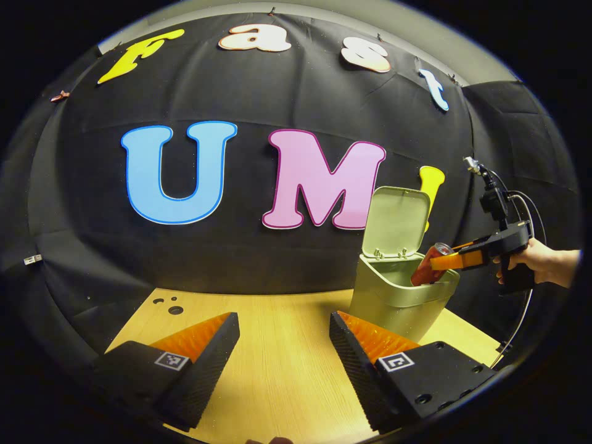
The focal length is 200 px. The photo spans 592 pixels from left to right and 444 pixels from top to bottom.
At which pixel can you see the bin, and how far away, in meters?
(401,299), 0.287 meters

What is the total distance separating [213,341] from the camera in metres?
0.092

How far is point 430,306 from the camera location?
299 millimetres

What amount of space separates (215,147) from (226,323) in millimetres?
445

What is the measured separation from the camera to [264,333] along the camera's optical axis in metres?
0.467

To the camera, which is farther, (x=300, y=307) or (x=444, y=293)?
(x=300, y=307)

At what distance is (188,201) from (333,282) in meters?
0.566

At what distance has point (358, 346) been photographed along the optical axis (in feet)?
0.282

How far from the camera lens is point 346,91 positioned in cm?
45.8

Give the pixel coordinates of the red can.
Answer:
(424, 267)

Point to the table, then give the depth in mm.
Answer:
(281, 370), 334 mm

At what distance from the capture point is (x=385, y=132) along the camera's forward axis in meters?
0.526

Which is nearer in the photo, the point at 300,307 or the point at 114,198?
the point at 114,198

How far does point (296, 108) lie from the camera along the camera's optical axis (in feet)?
1.463

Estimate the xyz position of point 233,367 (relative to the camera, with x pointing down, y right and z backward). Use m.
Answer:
(0.384, -0.139, -0.323)

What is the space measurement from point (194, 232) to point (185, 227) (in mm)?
31

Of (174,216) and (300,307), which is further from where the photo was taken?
(300,307)

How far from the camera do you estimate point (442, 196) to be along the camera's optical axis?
674mm

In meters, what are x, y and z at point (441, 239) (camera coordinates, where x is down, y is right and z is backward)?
(0.089, 0.705, -0.759)

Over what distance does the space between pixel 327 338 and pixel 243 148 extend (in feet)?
2.029
